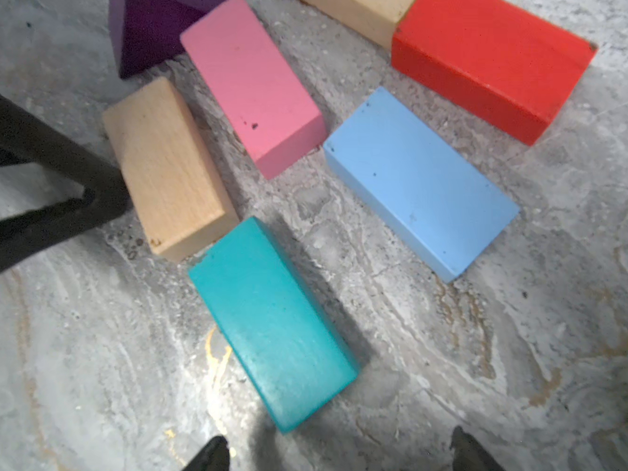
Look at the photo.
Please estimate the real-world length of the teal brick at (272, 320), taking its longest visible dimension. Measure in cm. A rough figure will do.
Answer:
Taking its longest dimension, the teal brick at (272, 320) measures about 6 centimetres.
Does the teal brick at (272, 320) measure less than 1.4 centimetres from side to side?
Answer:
no
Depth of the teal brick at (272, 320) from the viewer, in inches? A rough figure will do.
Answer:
The range from the camera to the teal brick at (272, 320) is 4 inches.
